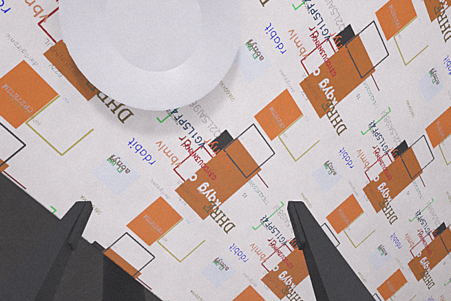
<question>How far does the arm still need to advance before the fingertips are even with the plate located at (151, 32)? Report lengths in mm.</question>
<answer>208 millimeters</answer>
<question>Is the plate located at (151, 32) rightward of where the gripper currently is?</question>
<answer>no</answer>
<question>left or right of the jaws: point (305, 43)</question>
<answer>right</answer>
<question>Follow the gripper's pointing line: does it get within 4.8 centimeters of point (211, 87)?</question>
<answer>yes</answer>
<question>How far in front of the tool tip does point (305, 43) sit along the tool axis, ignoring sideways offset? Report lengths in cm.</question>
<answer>25.5 centimeters</answer>
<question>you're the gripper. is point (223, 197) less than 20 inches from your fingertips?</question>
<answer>yes</answer>
